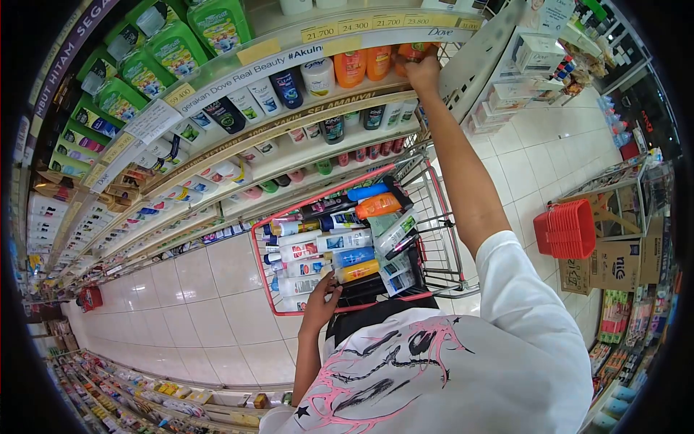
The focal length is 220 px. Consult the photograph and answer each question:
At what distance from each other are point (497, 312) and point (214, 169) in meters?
0.713

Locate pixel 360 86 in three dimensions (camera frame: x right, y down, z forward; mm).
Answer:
(25, -291, 454)

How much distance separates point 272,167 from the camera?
2.404 ft

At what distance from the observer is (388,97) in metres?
0.468

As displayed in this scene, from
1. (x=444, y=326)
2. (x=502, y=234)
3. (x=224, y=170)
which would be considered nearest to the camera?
(x=502, y=234)

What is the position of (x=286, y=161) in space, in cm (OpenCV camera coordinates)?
(-21.9, -17.7, 73.4)

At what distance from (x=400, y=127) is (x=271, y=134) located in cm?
44.2

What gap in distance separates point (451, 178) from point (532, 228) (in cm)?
189.7

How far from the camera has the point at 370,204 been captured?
2.296ft

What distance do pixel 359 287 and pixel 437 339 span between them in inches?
16.77

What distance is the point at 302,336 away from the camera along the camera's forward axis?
1.433 feet

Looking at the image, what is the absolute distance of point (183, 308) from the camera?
4.839 feet

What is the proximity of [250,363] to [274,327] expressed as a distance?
0.515 m

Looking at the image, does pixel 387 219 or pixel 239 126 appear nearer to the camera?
pixel 239 126

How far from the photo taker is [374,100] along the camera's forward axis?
0.465 meters

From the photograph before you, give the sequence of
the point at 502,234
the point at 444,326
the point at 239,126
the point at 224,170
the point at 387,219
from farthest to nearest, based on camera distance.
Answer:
the point at 387,219 > the point at 224,170 > the point at 239,126 > the point at 444,326 > the point at 502,234

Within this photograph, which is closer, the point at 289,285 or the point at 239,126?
the point at 239,126

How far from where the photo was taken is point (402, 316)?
1.450 ft

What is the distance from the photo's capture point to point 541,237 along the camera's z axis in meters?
1.479

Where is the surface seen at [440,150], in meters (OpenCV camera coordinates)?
(0.148, -0.102, 0.335)

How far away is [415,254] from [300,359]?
45.3cm

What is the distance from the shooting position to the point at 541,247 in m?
1.450
